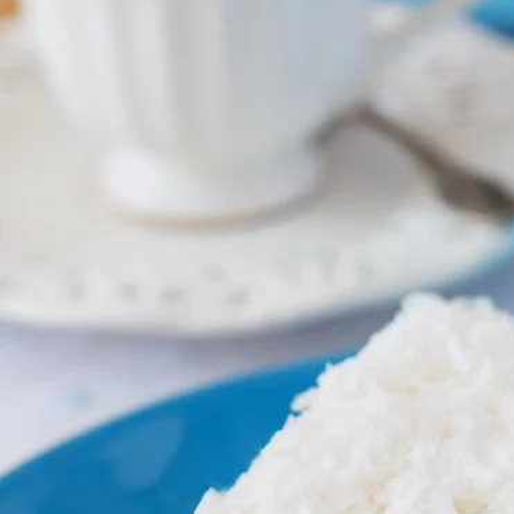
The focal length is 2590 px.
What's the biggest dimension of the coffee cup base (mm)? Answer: 53
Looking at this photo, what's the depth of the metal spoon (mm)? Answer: 652
